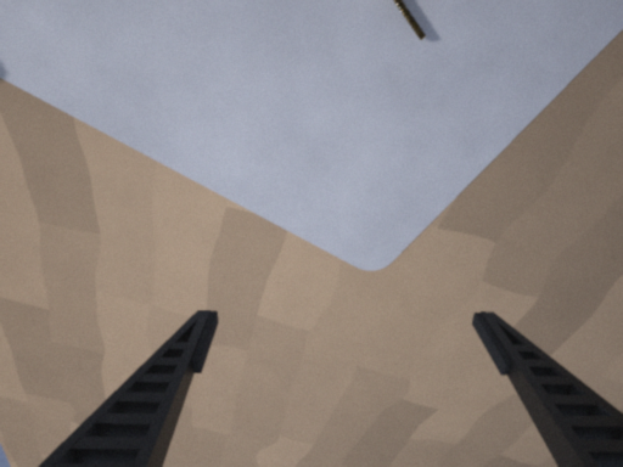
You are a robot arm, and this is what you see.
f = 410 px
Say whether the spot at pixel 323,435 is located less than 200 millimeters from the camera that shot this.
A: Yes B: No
B
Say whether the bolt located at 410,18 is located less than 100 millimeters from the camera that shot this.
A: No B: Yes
A
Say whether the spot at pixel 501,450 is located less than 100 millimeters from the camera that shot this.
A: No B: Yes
A
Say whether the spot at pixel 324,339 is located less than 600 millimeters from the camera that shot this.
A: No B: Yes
B
